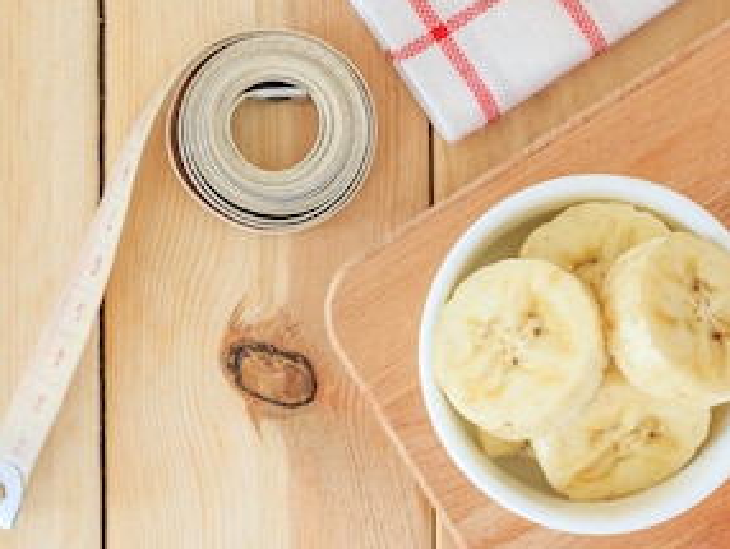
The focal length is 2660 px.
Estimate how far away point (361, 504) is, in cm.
62.8
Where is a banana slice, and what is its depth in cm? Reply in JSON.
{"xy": [621, 443], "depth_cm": 56.2}
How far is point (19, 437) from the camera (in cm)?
62.7
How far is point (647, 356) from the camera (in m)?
0.541
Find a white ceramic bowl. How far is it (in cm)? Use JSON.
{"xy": [524, 471], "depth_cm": 57.5}
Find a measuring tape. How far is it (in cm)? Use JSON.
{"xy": [213, 190], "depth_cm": 61.5}
